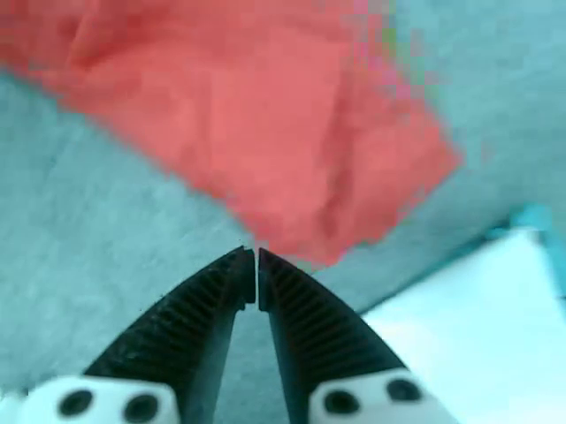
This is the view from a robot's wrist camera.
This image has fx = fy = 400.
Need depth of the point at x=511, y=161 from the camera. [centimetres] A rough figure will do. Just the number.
21
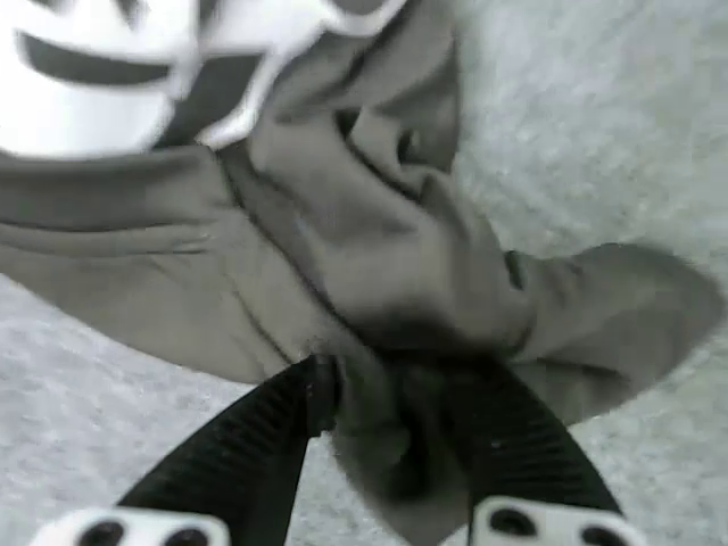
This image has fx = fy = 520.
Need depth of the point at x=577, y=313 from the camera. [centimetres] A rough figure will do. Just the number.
12
